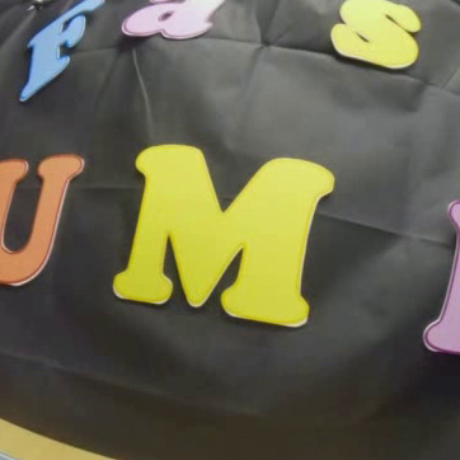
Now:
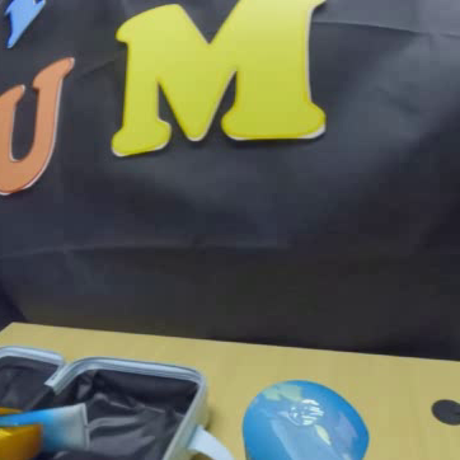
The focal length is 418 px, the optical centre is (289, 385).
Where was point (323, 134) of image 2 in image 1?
[305, 324]
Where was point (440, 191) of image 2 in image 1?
[391, 368]
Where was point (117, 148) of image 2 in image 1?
[118, 288]
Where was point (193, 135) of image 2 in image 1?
[193, 300]
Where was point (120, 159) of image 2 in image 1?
[118, 300]
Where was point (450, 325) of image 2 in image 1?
out of view
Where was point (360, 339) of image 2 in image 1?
out of view
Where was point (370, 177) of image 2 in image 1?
[337, 355]
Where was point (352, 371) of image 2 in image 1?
out of view
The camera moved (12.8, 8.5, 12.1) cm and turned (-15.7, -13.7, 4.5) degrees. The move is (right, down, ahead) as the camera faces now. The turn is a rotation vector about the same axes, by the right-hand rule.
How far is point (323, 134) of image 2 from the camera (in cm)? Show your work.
Match in image 1: (305, 324)
Lens distortion: too large to triangulate
Estimated depth ~ 52.6 cm
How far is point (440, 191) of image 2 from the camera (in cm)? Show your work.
Match in image 1: (391, 368)
Lens distortion: too large to triangulate
Estimated depth ~ 57.3 cm
